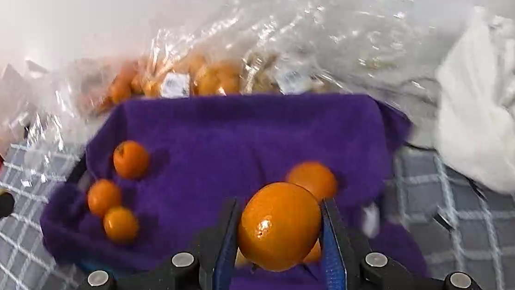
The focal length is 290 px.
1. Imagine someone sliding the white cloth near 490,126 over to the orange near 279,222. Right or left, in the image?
left
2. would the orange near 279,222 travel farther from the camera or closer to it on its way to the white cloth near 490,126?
farther
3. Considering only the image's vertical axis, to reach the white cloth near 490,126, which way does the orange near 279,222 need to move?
up
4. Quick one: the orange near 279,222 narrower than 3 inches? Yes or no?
Yes
